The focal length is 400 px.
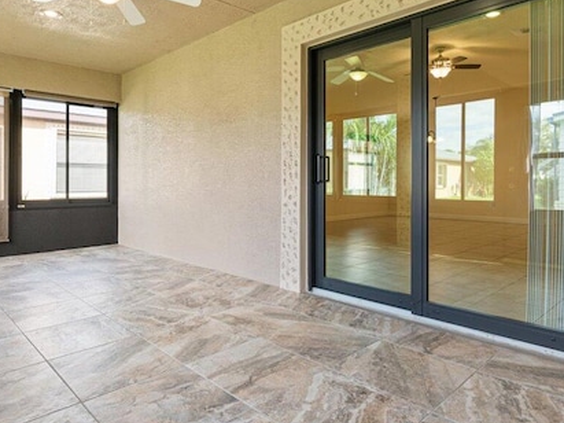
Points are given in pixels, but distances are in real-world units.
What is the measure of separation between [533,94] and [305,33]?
1.89 metres

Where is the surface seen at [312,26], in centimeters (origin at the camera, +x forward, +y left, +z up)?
(356, -26, 168)

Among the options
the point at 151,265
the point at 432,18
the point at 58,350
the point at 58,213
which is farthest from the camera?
the point at 58,213

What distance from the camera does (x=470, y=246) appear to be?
497cm

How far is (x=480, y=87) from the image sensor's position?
3.91 m

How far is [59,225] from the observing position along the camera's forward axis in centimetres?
589

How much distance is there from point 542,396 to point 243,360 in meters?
1.51

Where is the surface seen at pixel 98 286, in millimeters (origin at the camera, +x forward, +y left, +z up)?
(3918, 1863, -748)

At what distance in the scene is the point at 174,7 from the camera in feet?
12.6

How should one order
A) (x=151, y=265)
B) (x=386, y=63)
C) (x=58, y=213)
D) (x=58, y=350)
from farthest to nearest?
(x=58, y=213), (x=151, y=265), (x=386, y=63), (x=58, y=350)

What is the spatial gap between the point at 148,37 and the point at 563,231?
4.50 m

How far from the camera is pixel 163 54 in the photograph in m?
5.33

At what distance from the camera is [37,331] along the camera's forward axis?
2716 millimetres

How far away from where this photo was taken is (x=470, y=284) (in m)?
3.66

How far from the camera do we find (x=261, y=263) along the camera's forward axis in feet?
13.8

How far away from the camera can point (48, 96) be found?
5.61m

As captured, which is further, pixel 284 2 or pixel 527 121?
pixel 284 2

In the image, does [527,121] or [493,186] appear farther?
[493,186]

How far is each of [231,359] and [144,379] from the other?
0.52m

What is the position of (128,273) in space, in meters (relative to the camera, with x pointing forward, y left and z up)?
(4.48, 1.78, -0.71)

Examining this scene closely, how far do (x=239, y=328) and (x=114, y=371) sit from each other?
94cm

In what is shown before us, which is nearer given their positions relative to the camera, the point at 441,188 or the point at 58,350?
the point at 58,350

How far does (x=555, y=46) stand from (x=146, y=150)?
4973mm
